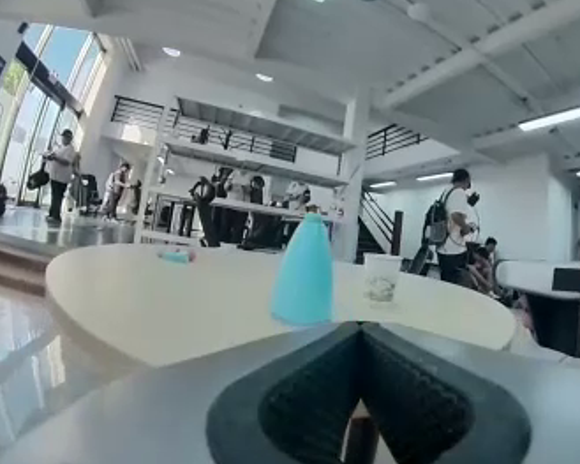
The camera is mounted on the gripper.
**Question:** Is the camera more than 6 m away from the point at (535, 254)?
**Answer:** No.

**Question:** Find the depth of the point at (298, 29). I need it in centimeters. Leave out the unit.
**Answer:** 233.7

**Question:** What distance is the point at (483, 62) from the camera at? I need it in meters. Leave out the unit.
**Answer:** 1.936

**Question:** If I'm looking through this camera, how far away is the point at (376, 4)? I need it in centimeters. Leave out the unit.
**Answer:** 175.5

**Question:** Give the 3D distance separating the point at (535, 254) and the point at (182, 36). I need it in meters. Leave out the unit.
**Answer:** 6.211

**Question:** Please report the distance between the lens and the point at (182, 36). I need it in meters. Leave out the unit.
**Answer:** 2.501

